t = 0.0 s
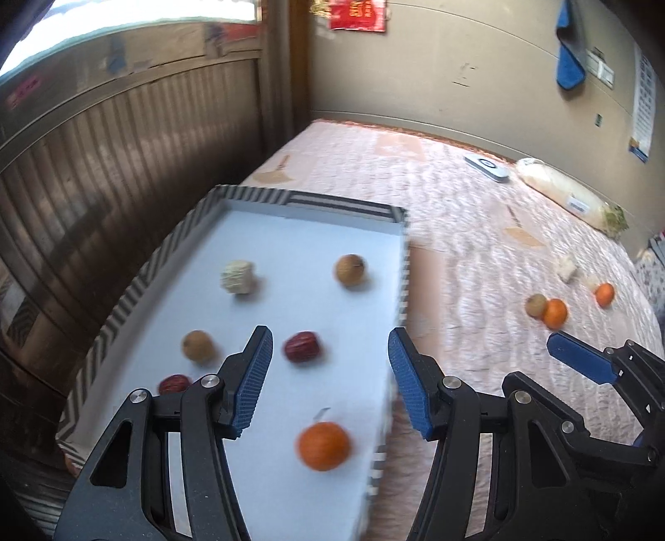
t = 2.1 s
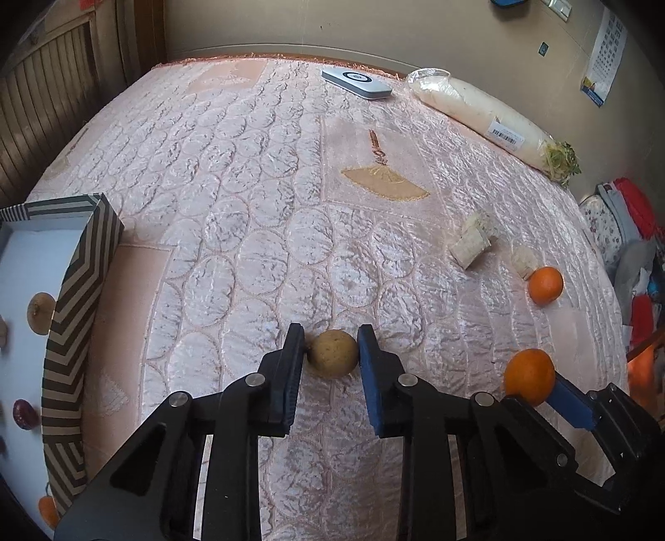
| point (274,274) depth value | 5.6 in |
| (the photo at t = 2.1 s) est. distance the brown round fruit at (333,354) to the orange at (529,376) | 3.8 in |
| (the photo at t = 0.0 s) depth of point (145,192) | 11.3 in |
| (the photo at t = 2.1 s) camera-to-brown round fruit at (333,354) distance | 4.2 in |
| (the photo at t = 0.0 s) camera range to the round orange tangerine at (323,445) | 4.5 in |
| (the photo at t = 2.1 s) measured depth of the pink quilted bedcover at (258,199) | 6.5 in |
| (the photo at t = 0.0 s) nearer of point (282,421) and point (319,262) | Point (282,421) |
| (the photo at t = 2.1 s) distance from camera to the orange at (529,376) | 3.4 in |
